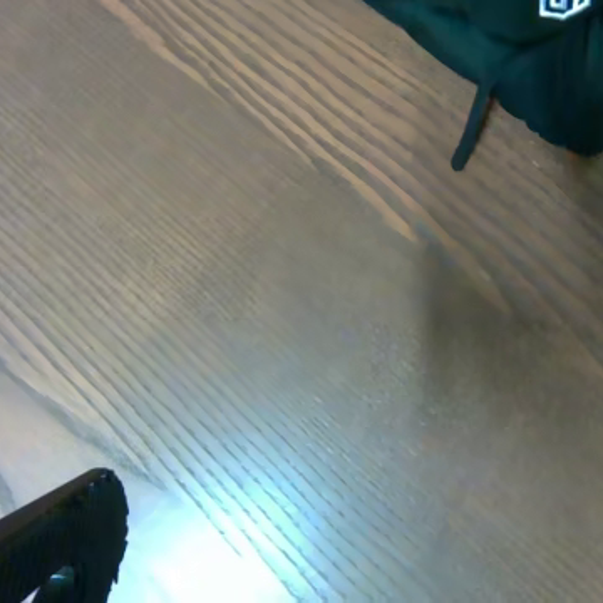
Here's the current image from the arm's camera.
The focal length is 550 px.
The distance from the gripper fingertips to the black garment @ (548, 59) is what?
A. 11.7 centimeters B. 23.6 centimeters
B
